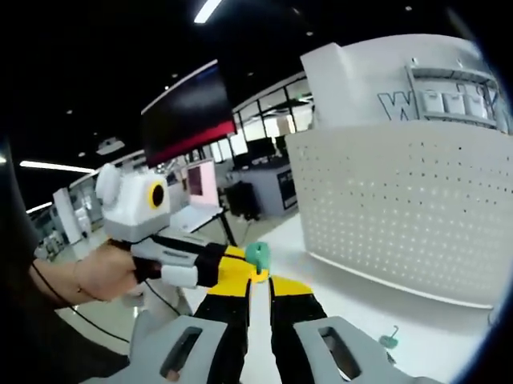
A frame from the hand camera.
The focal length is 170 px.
The green knob is approximately 2.4cm in width.
Measured from the camera, the closer of the green knob and the mounting plate is the green knob.
As far as I can tell, the table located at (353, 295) is 31.5cm from the camera.
